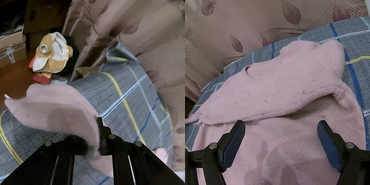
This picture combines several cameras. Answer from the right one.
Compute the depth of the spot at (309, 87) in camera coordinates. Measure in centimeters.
15.1 cm
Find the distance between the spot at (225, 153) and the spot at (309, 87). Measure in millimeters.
124 mm
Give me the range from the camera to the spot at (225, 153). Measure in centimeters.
6.9 cm
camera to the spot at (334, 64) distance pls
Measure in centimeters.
16.6 cm
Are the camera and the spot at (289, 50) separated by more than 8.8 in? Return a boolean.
True
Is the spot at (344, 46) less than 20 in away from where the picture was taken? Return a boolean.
True
